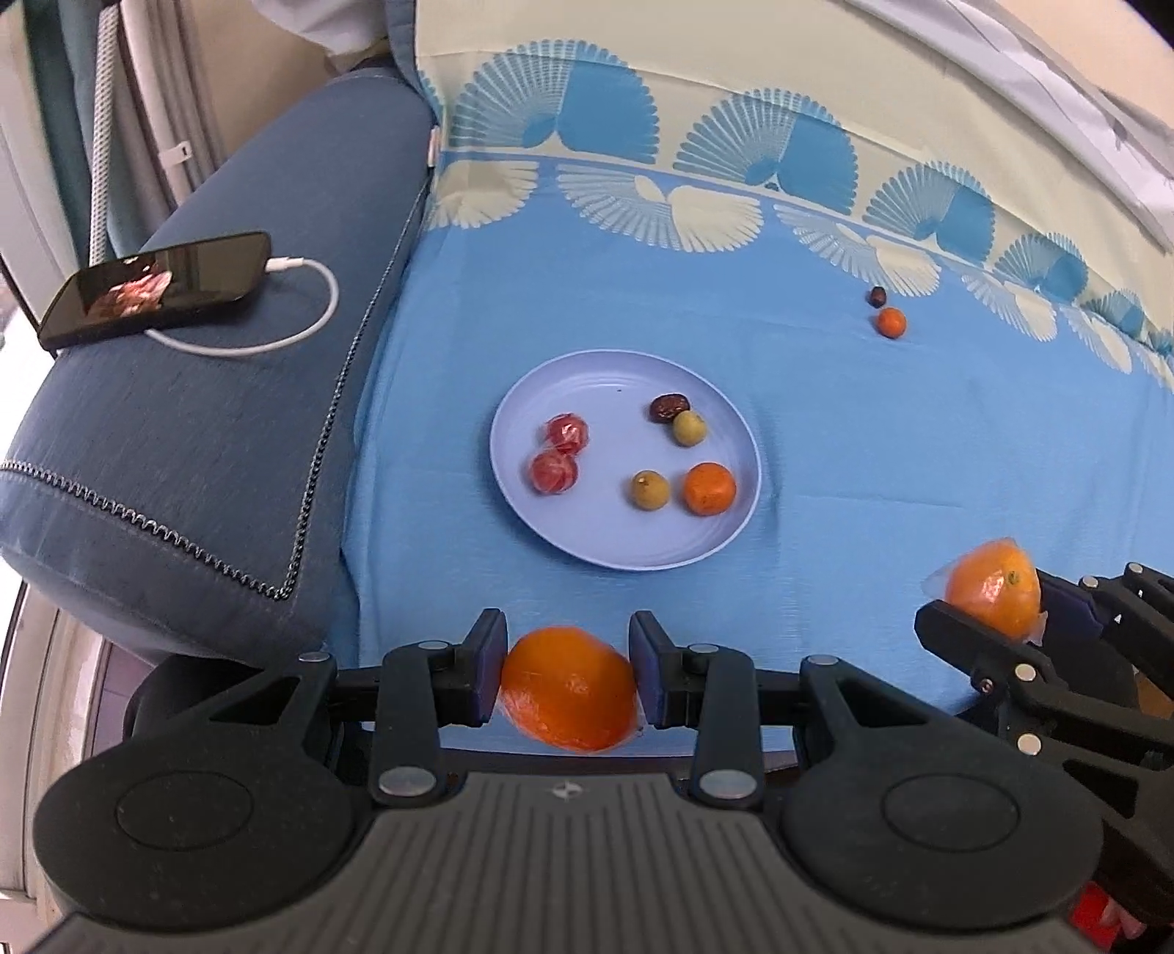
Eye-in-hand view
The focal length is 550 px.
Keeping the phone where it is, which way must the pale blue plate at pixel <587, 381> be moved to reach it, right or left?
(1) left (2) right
1
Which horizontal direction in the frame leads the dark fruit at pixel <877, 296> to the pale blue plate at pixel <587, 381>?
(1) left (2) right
1
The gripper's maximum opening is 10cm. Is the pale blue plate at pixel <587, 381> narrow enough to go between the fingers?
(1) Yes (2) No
2
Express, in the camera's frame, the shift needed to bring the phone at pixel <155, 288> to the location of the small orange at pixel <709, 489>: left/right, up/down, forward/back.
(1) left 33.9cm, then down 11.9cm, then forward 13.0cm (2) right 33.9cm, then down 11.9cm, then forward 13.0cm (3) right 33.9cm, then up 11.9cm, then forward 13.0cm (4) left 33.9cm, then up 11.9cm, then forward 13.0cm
2
